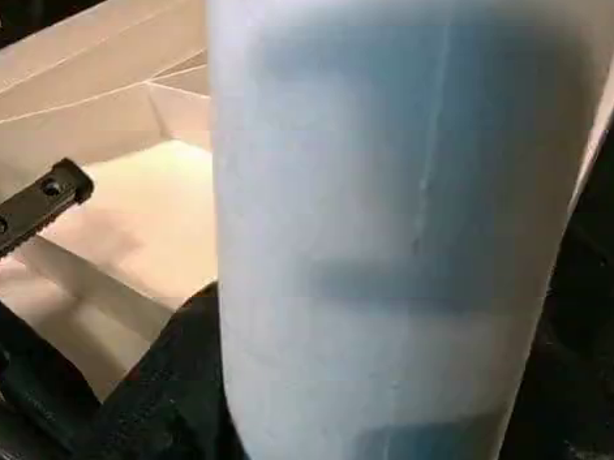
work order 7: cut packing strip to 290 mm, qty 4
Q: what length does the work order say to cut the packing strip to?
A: it says to cut it to 290 mm.
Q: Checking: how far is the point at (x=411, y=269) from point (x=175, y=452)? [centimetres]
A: approximately 3.6 centimeters
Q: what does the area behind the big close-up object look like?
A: it's a pale cream, box-like space with flat sides and a brightly lit bottom.
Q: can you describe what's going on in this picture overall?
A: a big whitish, cloudy object with blurry blue patches fills much of the view, very close to the camera. behind it there's a pale, cream-coloured open space with straight walls, like a box or tray. dark gripper parts show at the left and along the bottom.
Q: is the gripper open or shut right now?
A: it's hard to tell, since the big pale object blocks most of the view and only part of the gripper shows.
